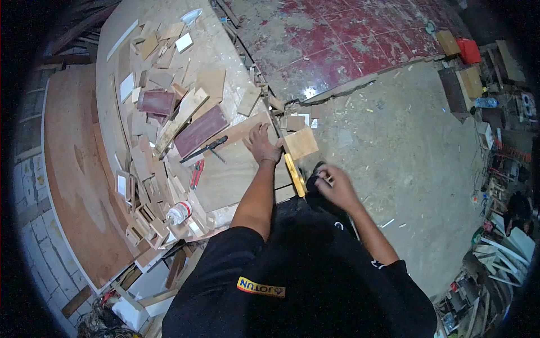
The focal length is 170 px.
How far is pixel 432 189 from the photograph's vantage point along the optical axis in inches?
51.31

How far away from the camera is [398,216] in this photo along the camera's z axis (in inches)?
56.48

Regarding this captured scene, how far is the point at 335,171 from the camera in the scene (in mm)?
429

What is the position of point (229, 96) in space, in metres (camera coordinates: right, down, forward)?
(-0.195, -0.307, 0.613)

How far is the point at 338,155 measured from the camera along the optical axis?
4.327 feet

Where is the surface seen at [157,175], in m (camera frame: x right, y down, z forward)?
(-0.605, 0.001, 0.704)

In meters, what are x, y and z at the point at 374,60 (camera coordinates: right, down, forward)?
(0.715, -0.860, 0.946)

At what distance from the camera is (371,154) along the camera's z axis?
1.28 metres

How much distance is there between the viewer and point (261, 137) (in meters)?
0.58

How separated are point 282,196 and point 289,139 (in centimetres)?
23.8

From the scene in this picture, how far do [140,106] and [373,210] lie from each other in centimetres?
187.2

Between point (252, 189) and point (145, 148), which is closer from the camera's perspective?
point (252, 189)

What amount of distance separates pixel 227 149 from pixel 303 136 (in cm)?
29.1

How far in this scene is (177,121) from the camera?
0.61m

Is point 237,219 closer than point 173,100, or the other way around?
point 237,219

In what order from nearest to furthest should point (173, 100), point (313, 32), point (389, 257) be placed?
1. point (389, 257)
2. point (173, 100)
3. point (313, 32)

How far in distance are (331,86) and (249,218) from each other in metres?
1.12

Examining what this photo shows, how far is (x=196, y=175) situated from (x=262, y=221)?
47.3 centimetres

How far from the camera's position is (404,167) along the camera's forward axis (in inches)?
50.55

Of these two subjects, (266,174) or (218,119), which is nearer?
(266,174)

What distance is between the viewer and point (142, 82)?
608 millimetres

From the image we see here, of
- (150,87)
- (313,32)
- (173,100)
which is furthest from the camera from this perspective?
(313,32)

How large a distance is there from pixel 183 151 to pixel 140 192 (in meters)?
0.42
